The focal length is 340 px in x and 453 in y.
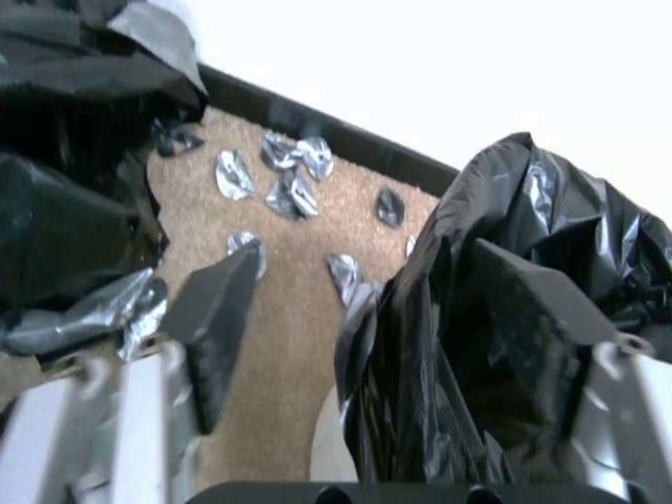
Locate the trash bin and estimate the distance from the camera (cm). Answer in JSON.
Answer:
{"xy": [329, 449], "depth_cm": 36.9}

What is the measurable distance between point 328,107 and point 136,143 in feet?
0.86

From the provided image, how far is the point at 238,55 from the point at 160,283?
0.810ft

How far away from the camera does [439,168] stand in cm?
57.1

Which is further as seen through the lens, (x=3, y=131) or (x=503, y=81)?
(x=503, y=81)

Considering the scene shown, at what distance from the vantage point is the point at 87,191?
261mm

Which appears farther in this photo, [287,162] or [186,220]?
[287,162]

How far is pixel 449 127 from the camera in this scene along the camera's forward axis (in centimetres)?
51.9

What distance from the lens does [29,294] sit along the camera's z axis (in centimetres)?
26.1

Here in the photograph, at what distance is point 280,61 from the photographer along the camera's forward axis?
46.3 cm

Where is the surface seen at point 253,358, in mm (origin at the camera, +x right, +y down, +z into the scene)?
(-98, 92, 397)

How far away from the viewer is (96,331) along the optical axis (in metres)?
0.33

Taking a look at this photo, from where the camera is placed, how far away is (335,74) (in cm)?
47.1

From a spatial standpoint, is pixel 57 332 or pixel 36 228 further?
pixel 57 332

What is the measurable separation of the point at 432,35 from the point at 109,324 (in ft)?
1.45

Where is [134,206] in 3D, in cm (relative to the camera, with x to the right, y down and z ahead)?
(-18.3, -3.1, 30.4)

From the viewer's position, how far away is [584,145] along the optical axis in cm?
52.5

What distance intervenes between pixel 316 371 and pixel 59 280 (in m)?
0.26
